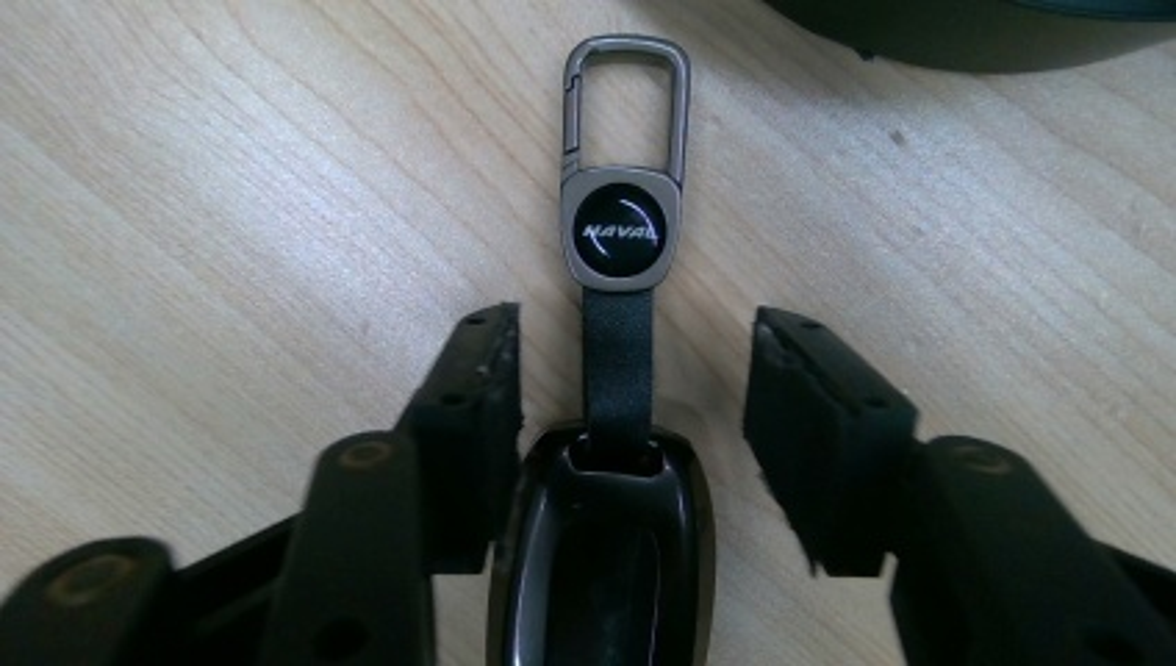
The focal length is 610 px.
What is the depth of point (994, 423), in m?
0.117
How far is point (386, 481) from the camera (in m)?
0.062
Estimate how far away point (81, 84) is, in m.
0.109
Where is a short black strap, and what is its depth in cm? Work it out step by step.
Position in the image: (619, 312)
Endpoints: (617, 295), (617, 459)
Size in pixels = 459 - 295 = 164 px
Real size ~ 2.8 cm
Distance from the camera = focal length * real size / size in pixels = 610 * 2.8 / 164 = 10.4 cm
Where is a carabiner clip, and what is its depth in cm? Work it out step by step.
Position in the image: (619, 201)
Endpoints: (621, 290), (628, 38)
Size in pixels = sqrt((628 - 621)**2 + (290 - 38)**2) = 252 px
Real size ~ 4.3 cm
Distance from the camera = focal length * real size / size in pixels = 610 * 4.3 / 252 = 10.4 cm
